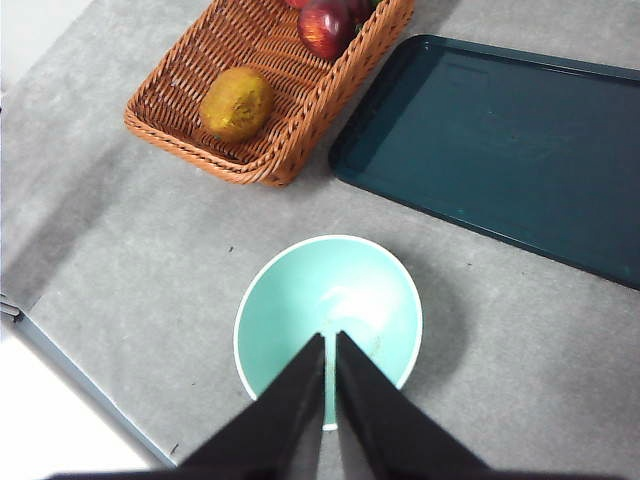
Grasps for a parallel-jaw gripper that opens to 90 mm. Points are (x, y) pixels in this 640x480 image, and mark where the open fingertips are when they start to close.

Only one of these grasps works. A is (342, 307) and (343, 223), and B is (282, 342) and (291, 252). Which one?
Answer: A

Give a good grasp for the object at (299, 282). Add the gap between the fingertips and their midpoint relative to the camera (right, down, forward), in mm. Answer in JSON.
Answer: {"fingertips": [[287, 242], [331, 318]], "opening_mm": 72, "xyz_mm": [-14, 28, 324]}

